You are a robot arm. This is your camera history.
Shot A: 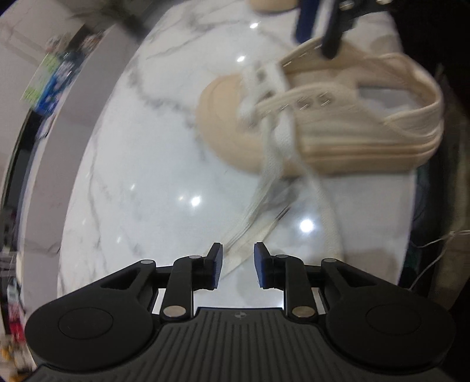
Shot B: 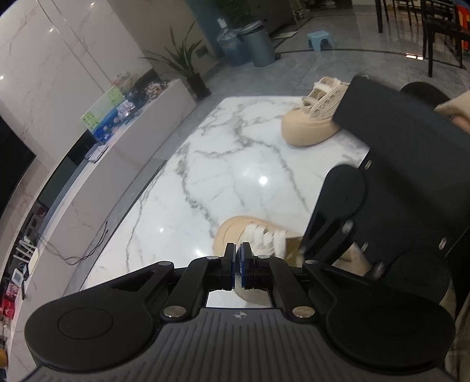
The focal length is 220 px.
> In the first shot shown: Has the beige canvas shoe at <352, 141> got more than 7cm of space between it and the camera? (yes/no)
Yes
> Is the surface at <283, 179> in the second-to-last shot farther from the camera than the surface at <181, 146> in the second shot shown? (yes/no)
No
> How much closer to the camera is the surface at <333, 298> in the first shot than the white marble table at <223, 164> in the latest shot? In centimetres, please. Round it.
44cm
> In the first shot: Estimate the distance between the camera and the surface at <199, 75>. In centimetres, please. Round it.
Around 30cm
